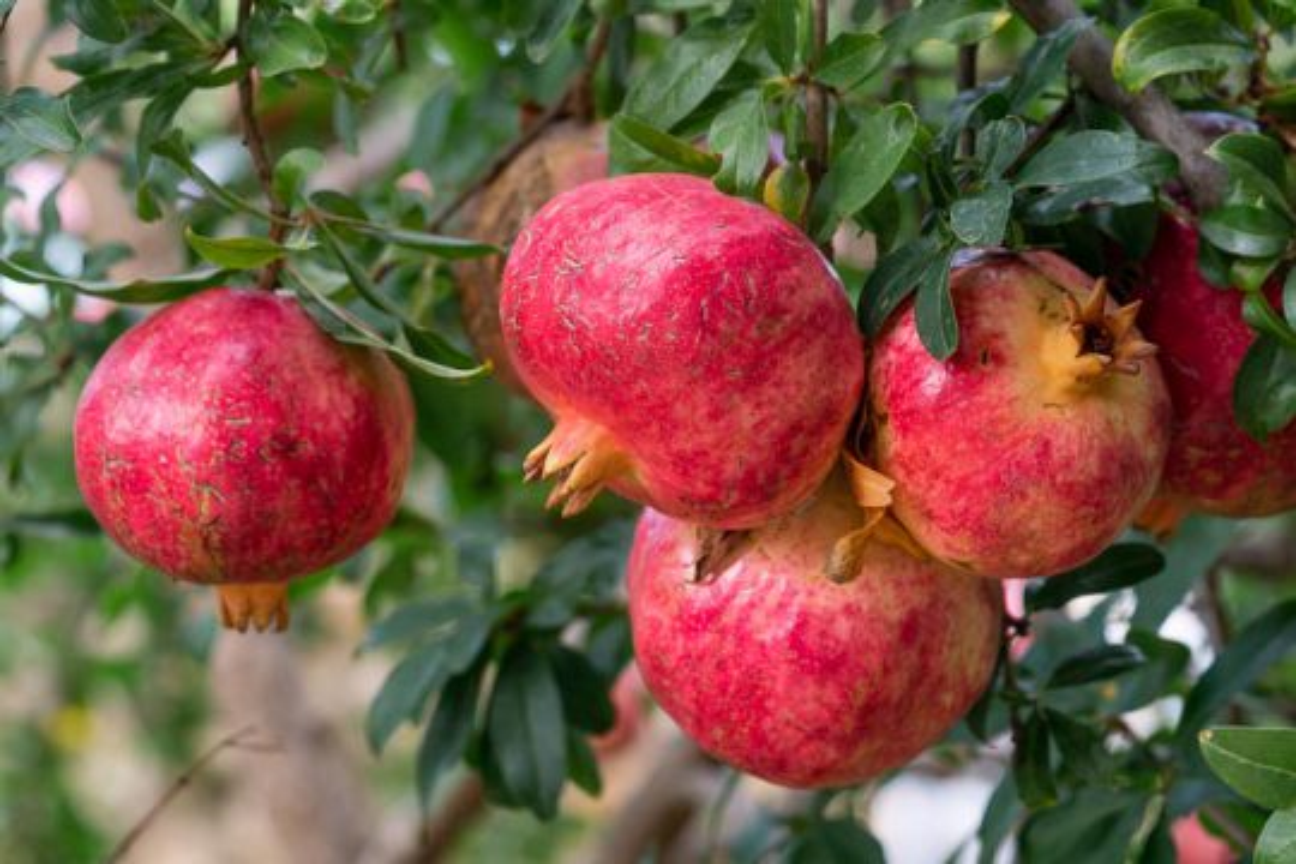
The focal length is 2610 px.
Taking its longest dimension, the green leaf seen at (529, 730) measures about 53 millimeters.
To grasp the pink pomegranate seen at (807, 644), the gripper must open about 85 millimeters.
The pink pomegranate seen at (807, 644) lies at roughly 606 millimeters from the camera.
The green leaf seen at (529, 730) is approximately 24 millimeters in width.
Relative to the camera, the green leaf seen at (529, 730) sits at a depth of 797 millimeters.
